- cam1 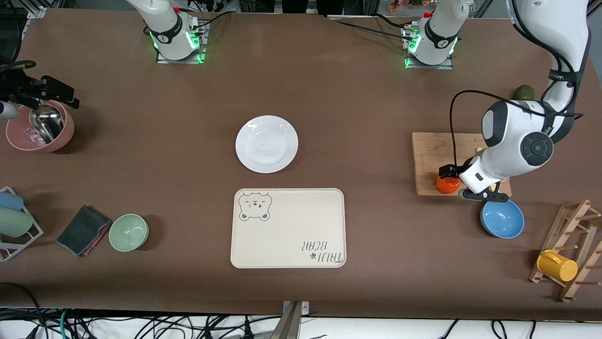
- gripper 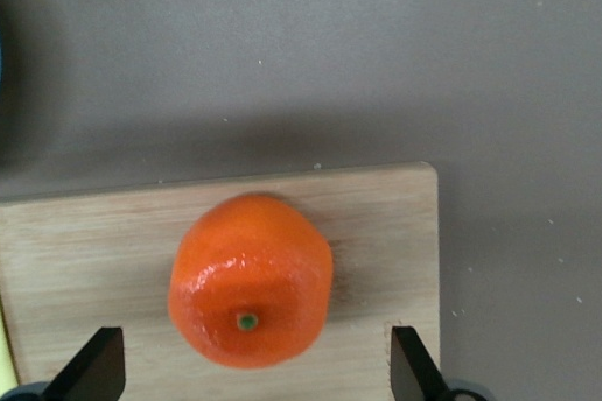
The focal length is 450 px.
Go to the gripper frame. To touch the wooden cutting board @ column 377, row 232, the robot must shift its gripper 0.057 m right, 0.022 m up and 0.072 m forward.
